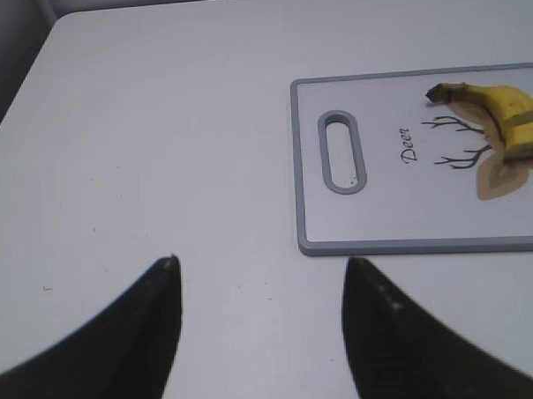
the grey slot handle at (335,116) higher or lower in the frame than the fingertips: Higher.
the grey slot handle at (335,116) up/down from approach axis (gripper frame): Down: 0.033 m.
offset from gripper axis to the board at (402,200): Right: 0.130 m, then down: 0.086 m.
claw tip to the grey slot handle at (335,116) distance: 0.368 m.
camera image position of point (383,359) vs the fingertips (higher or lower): Lower.
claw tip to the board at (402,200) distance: 0.299 m.
